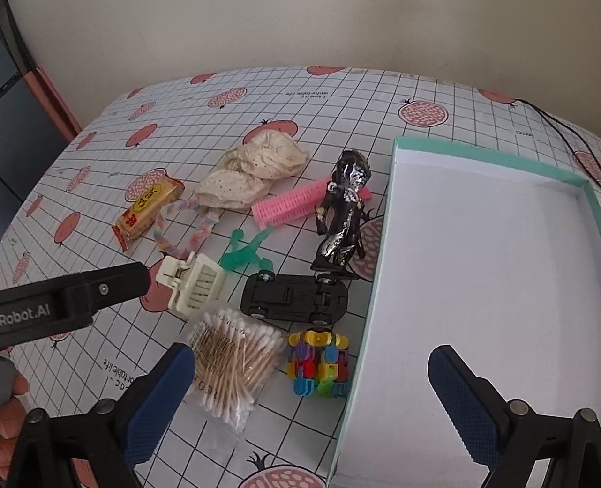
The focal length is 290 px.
Question: Let me know the depth of the point at (403, 277). [centimetres] Reply in plain English.
Answer: Looking through the camera, the point at (403, 277) is about 21.0 centimetres away.

Question: Let me know the depth of the point at (349, 106). [centimetres] Reply in plain English.
Answer: Looking through the camera, the point at (349, 106) is about 35.9 centimetres away.

Question: Let me know the depth of the point at (388, 476). [centimetres] Reply in plain English.
Answer: Looking through the camera, the point at (388, 476) is about 13.5 centimetres away.

Question: Let me know the depth of the point at (228, 62). [centimetres] Reply in plain English.
Answer: Looking through the camera, the point at (228, 62) is about 58.7 centimetres away.

Question: Let me know the depth of the point at (156, 424). [centimetres] Reply in plain English.
Answer: Looking through the camera, the point at (156, 424) is about 7.1 centimetres away.

Question: Let me know the depth of the point at (457, 187). [centimetres] Reply in plain English.
Answer: Looking through the camera, the point at (457, 187) is about 24.7 centimetres away.

